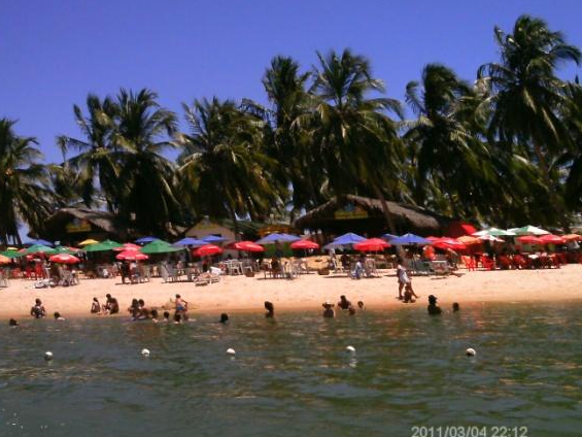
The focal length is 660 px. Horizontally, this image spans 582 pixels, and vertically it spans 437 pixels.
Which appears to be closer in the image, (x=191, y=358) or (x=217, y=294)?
(x=191, y=358)

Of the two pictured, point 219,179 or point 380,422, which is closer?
point 380,422

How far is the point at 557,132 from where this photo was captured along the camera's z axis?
3561 cm

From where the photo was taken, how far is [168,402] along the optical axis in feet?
35.9

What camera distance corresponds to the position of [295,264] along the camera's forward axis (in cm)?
2791

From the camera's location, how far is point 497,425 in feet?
29.3

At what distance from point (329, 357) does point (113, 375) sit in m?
4.35

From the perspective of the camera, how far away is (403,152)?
3673 centimetres

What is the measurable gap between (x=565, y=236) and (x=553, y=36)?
1254 cm

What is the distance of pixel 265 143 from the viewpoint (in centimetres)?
4300

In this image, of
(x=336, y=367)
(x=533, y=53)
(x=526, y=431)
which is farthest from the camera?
(x=533, y=53)

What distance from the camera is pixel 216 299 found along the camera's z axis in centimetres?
2395

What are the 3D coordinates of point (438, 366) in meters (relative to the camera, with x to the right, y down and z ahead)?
(2.73, 2.74, 12.33)

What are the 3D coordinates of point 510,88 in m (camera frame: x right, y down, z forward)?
(12.00, -7.13, 36.05)

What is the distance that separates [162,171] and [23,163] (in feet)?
30.1

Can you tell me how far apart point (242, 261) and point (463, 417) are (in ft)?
67.0

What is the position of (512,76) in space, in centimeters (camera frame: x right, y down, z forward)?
(1210, -774, 3601)

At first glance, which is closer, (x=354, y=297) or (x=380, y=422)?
(x=380, y=422)

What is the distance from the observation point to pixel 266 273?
2838cm

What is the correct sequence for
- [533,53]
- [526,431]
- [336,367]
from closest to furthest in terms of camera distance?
[526,431] → [336,367] → [533,53]

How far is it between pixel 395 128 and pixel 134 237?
17.5m

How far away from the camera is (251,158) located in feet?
129

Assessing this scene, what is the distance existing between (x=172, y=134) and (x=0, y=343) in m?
26.0
